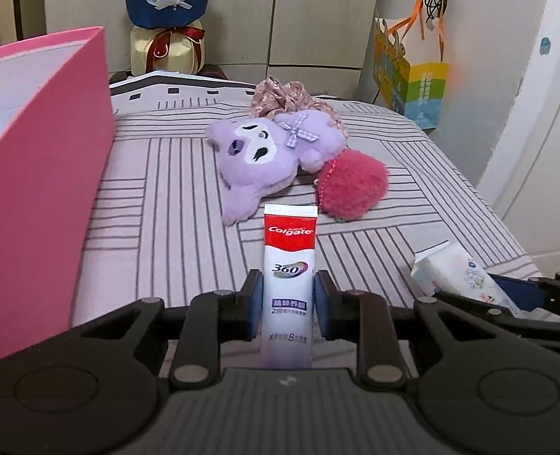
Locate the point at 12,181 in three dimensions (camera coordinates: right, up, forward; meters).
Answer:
(-0.112, 0.016, 0.103)

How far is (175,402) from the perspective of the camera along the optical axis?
0.054 m

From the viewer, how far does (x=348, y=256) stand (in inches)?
8.99

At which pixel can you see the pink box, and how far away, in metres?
[30,176], 0.120 metres

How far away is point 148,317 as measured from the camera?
8.6 centimetres

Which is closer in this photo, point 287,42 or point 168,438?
point 168,438

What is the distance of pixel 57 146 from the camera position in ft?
0.494

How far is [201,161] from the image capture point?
0.282 metres

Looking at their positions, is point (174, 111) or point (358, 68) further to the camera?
point (358, 68)

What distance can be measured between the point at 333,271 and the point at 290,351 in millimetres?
95

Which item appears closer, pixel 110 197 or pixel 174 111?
pixel 110 197

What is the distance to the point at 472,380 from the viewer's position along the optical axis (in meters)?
0.055

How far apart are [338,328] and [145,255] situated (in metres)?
0.151

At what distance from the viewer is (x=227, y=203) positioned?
240 mm

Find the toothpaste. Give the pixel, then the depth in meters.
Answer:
(290, 278), 0.140 meters

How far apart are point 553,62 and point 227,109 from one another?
2.003ft

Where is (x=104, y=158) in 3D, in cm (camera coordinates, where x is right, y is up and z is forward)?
(-15.2, 5.6, 25.2)

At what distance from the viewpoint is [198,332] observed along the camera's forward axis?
0.080 metres

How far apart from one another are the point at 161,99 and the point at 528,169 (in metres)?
0.745
